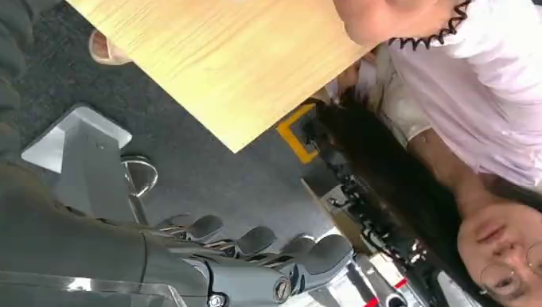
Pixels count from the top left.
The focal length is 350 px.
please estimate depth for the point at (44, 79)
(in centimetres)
108.0 cm.
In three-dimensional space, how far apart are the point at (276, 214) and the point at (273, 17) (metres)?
2.466 m.
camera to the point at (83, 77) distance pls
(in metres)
1.150 m.
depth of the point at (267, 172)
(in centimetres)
228.9 cm.
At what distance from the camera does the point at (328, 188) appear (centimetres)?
284.2 cm.
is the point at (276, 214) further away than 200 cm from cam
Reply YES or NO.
YES.
